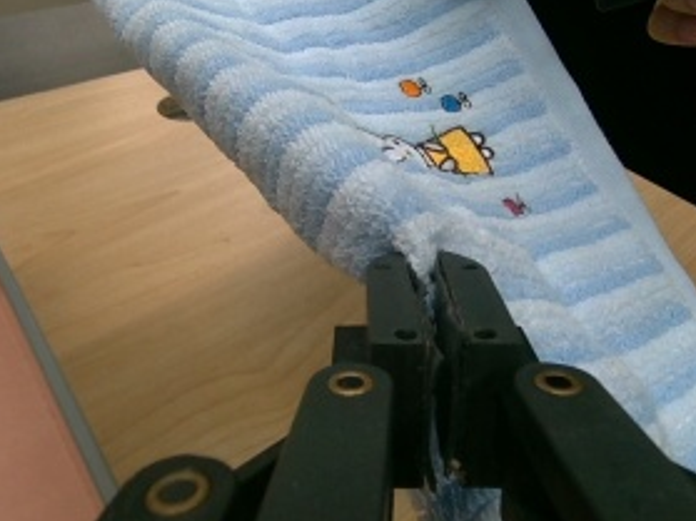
Query: How do the surface at x=93, y=66 and the surface at x=562, y=93 compare, which is closer to the camera?
Result: Looks like the surface at x=562, y=93.
Query: Between the surface at x=43, y=185 and the surface at x=148, y=415, which is nearer the lens?
Result: the surface at x=148, y=415
Query: How far away does the surface at x=240, y=218 sit from the point where this was shot?
Result: It's 36.5 cm away.
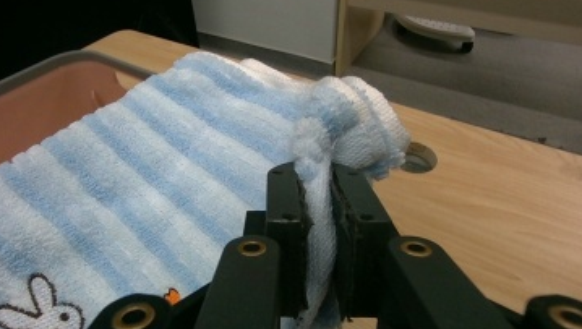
Query: How do the surface at x=513, y=52 and the surface at x=111, y=73 compare, which is closer to the camera?
Result: Looks like the surface at x=111, y=73.
Query: Between the cloth at x=140, y=188 and the surface at x=7, y=252, which is nearer the lens?
Result: the surface at x=7, y=252
Query: How far away does the surface at x=513, y=205 sit from the point where this was shot?
Result: It's 32.8 cm away.
